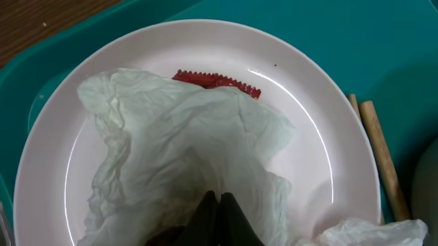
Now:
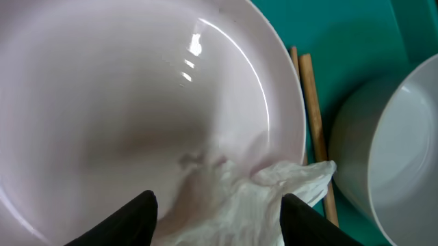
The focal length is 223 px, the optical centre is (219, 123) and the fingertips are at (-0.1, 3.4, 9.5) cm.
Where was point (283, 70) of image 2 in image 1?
[341, 113]
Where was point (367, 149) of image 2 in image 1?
out of view
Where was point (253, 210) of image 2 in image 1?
out of view
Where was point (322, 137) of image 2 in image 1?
[401, 193]
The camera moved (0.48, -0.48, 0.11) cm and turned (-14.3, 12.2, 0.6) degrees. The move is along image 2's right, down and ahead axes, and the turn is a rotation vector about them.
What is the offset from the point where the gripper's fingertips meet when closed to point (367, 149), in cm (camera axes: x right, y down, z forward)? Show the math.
Same point in image 1: out of view, so can't triangulate
Estimated depth ≈ 11.0 cm
Right of the camera = (x − centre x) × depth / focal length = (367 − 219) × 11.0 / 223 = 7.3 cm
Down from the camera = (y − centre y) × depth / focal length = (149 − 123) × 11.0 / 223 = 1.3 cm
Offset = (right, down, depth) − fingertips = (7.3, 1.3, 11.0) − (-0.1, 3.4, 9.5) = (7.4, -2.1, 1.5) cm
Between the fingers? no
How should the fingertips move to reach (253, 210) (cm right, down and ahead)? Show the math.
Same point in image 1: out of view, so can't triangulate
Estimated depth ≈ 12.5 cm
Right of the camera = (x − centre x) × depth / focal length = (253 − 219) × 12.5 / 223 = 1.9 cm
Down from the camera = (y − centre y) × depth / focal length = (210 − 123) × 12.5 / 223 = 4.9 cm
Offset = (right, down, depth) − fingertips = (1.9, 4.9, 12.5) − (-0.1, 3.4, 9.5) = (2.0, 1.5, 3.0) cm
Between the fingers? no
